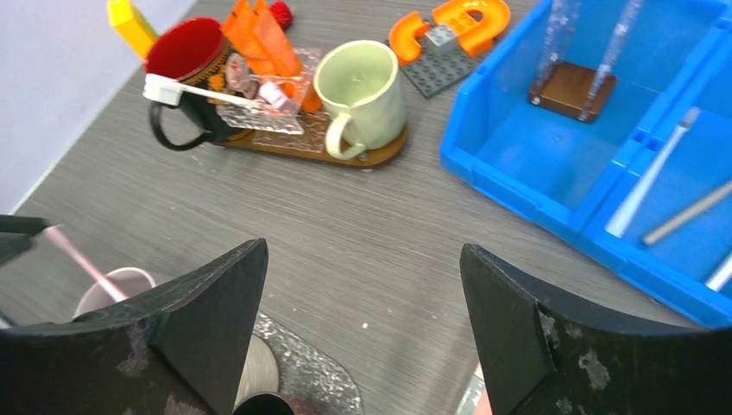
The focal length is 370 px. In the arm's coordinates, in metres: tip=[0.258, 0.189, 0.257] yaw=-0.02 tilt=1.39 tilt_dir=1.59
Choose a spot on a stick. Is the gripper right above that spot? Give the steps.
Stick: pixel (654, 235)
Where the gripper would land: (423, 346)
Error right in the picture: about 0.221 m
Error up in the picture: about 0.086 m
Picture right, in the arm's axes = (cos(yaw), sin(yaw)) = (cos(-0.02), sin(-0.02)) = (1.000, -0.020)
Picture up, in the arm's axes = (-sin(yaw), cos(yaw)) = (0.020, 1.000)
Move = error right * picture right + error up * picture up = 0.221 * (1.000, -0.020) + 0.086 * (0.020, 1.000) = (0.223, 0.082) m
Goal = tip + move = (0.258, 0.189) + (0.223, 0.082) = (0.481, 0.271) m
Distance to move = sqrt(0.223^2 + 0.082^2) = 0.238 m
Lined up (within 0.02 m)? 0.238 >= 0.02, so no
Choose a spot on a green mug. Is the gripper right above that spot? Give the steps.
Green mug: pixel (356, 82)
Where the gripper would land: (423, 346)
Error right in the picture: about -0.049 m
Error up in the picture: about 0.280 m
Picture right, in the arm's axes = (cos(yaw), sin(yaw)) = (cos(-0.02), sin(-0.02)) = (1.000, -0.020)
Picture up, in the arm's axes = (-sin(yaw), cos(yaw)) = (0.020, 1.000)
Move = error right * picture right + error up * picture up = -0.049 * (1.000, -0.020) + 0.280 * (0.020, 1.000) = (-0.043, 0.281) m
Goal = tip + move = (0.258, 0.189) + (-0.043, 0.281) = (0.215, 0.470) m
Distance to move = sqrt((-0.043)^2 + 0.281^2) = 0.284 m
Lined up (within 0.02 m)? 0.284 >= 0.02, so no
